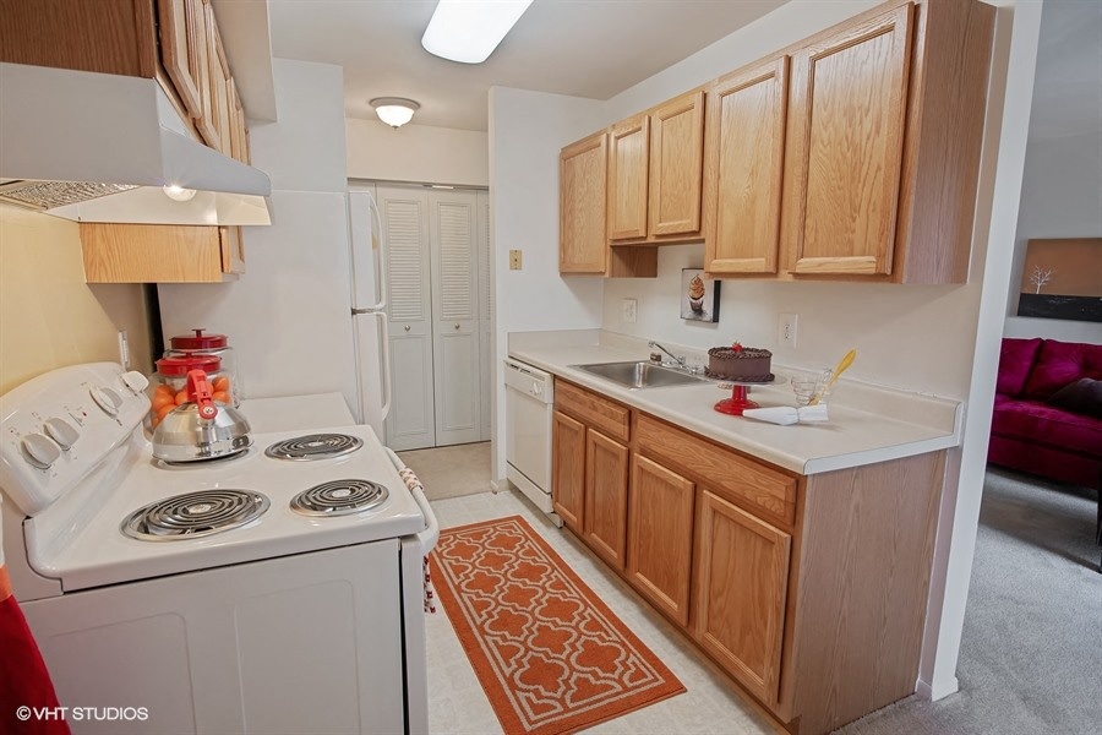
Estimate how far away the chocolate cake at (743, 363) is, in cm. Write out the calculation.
Opposite edges: (708, 360), (771, 365)
True size ~ 22.8 cm
Apparent size = sqrt((771 - 708)**2 + (365 - 360)**2) = 63 px
Focal length ~ 580 px
Depth = focal length * true size / apparent size = 580 * 22.8 / 63 = 209.9 cm
